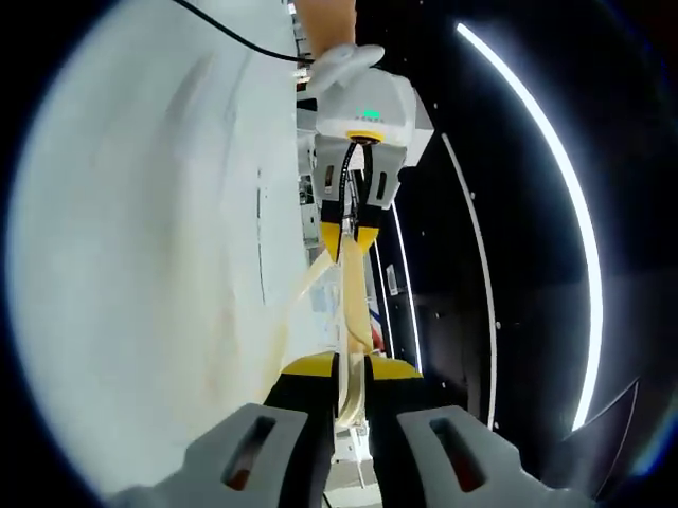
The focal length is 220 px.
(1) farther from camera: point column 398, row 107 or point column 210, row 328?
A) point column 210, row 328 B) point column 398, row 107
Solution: A
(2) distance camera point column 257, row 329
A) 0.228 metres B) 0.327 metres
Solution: B
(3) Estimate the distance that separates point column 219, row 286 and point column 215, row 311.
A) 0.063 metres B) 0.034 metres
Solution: B
